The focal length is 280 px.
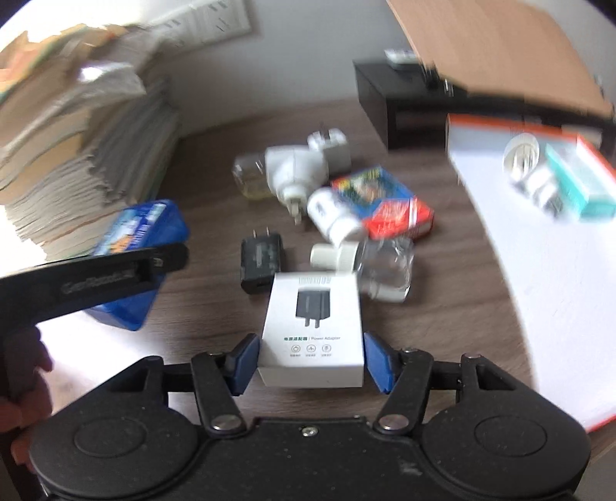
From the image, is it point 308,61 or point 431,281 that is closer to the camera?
point 431,281

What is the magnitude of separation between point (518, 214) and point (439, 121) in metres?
0.180

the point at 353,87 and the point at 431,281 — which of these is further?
the point at 353,87

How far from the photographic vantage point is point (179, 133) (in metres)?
0.466

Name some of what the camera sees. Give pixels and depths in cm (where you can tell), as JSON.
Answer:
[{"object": "white power adapter box", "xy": [313, 331], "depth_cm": 13.5}, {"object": "black charger", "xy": [261, 264], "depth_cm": 22.1}, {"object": "white bottle", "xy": [333, 216], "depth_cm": 22.7}, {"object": "clear bottle", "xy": [373, 266]}, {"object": "blue-and-red card box", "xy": [381, 200], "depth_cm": 24.5}, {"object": "teal box", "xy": [581, 185]}]

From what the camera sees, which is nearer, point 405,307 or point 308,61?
point 405,307

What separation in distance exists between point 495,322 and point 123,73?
1.175 ft

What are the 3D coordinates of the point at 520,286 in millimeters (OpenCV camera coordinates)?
(170, 13, 188)

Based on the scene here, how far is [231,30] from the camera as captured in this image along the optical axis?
33.7 cm

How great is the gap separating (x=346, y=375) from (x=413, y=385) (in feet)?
0.182

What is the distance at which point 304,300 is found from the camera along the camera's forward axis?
152 mm

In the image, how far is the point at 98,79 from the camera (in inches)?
6.13

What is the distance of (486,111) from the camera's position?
275mm

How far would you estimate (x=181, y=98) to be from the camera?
42.7 centimetres

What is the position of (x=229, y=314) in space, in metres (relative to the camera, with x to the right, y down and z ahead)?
(-0.065, 0.035, 0.223)

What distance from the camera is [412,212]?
0.230 metres

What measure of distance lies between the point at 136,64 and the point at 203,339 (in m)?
0.322

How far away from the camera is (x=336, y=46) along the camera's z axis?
37.3 centimetres
